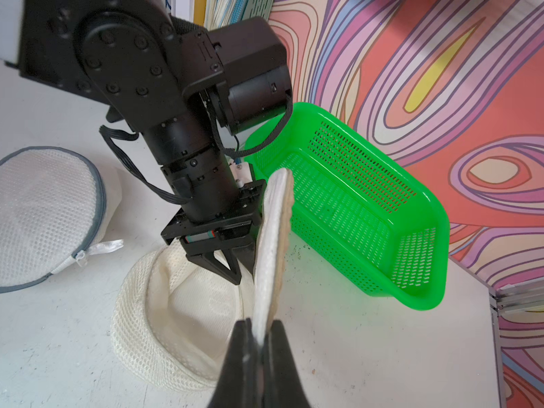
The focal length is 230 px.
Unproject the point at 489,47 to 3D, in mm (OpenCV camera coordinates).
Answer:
(335, -226, 365)

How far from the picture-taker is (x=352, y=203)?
531 millimetres

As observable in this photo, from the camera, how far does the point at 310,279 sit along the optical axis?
39.8 cm

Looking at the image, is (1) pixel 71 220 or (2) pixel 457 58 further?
(2) pixel 457 58

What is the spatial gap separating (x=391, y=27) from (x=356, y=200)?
1.020ft

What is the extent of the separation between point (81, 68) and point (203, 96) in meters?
0.07

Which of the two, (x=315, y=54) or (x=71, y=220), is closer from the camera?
(x=71, y=220)

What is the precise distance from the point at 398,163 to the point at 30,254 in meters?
0.63

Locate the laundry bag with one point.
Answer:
(160, 317)

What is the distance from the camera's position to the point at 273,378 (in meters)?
0.07

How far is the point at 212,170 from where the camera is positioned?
7.52 inches

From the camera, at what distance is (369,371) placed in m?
0.36

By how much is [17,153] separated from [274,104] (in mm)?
324

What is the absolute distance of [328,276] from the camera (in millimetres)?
413

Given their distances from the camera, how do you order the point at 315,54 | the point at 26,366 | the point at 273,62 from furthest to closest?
the point at 315,54, the point at 26,366, the point at 273,62

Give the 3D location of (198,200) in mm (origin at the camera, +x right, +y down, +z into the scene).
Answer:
(-64, -3, 193)

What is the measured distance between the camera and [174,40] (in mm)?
122

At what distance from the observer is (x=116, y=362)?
0.26 metres
